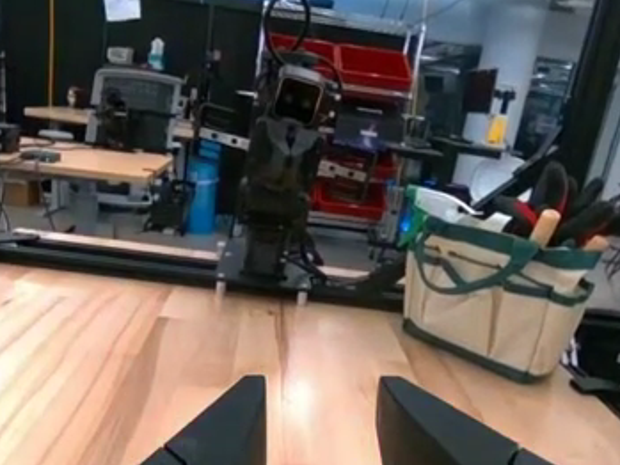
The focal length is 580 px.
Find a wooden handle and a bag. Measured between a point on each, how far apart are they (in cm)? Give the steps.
Wooden handle: at (549, 219), depth: about 54.7 cm
Bag: at (500, 291), depth: about 58.2 cm
Difference in the image plane: about 7.7 cm
Depth difference = 58.2 - 54.7 = 3.5 cm
Straight-line distance = sqrt(difference in the image plane^2 + depth difference^2) = sqrt(7.7^2 + 3.5^2) = 8.5 cm
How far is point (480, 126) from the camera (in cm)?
387.1
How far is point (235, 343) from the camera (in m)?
0.604
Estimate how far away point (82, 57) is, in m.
4.561
